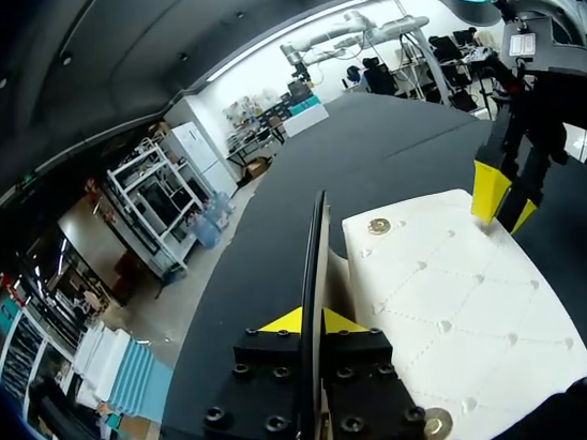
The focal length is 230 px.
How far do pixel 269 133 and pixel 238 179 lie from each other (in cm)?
134.7

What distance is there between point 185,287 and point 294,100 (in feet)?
13.748

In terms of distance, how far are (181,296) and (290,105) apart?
13.868 feet

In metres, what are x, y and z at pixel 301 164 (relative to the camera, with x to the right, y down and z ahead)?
(0.025, -0.184, 0.734)

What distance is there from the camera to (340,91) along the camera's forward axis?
178.74 inches

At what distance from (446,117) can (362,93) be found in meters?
1.451

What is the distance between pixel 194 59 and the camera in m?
4.012

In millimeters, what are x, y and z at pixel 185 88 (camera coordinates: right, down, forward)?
(-2693, -3223, 4419)

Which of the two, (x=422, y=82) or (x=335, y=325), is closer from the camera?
(x=335, y=325)

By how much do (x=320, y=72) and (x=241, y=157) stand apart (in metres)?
2.787

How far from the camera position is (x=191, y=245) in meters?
3.328

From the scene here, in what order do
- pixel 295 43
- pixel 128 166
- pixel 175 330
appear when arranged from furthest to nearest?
pixel 128 166 → pixel 175 330 → pixel 295 43

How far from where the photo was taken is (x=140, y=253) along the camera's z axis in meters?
2.708

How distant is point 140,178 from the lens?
9.379ft

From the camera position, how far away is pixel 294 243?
1.223 feet

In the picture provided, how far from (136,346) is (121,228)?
2.104 m

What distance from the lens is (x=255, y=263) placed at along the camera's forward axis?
390mm

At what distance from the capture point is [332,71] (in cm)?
439.1

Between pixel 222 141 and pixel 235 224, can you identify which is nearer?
pixel 235 224

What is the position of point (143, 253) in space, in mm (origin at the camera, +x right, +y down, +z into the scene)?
(-2172, 443, 2709)

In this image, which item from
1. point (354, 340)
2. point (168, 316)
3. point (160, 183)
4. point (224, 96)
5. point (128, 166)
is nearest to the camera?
point (354, 340)

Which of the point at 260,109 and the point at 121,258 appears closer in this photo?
the point at 121,258

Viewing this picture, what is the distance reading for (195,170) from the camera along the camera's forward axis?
400.9cm
